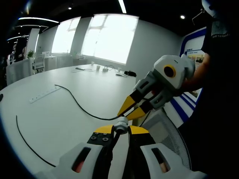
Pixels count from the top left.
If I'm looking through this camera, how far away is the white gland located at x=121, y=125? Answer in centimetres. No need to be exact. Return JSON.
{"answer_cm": 12}
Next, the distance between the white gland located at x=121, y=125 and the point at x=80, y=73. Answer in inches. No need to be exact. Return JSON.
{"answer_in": 42}
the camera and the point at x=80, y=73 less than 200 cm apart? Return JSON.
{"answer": true}
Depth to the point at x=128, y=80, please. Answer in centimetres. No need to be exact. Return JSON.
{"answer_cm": 126}
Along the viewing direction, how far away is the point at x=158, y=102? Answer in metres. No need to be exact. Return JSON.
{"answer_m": 0.16}
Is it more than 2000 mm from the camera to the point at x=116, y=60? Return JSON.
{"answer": true}
